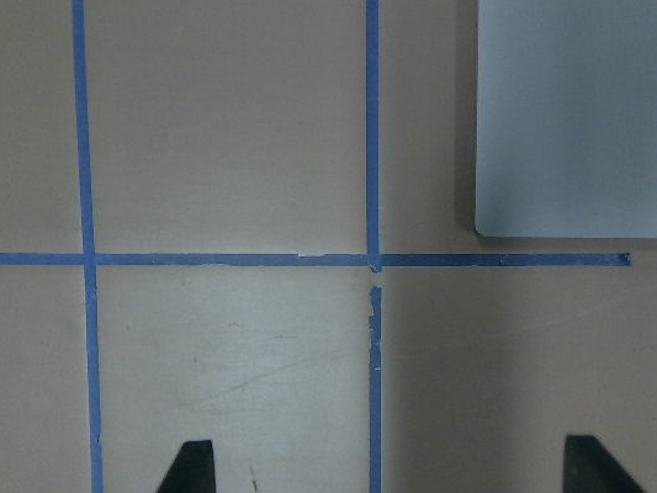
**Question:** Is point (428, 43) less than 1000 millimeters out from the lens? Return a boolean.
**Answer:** true

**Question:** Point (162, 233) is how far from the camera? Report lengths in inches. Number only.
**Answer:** 19.0

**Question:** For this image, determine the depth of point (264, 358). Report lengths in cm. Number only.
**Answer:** 48.4

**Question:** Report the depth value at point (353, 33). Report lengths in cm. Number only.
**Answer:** 45.6

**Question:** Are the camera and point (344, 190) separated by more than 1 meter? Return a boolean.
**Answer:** false

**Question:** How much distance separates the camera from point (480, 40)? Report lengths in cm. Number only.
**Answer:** 44.3

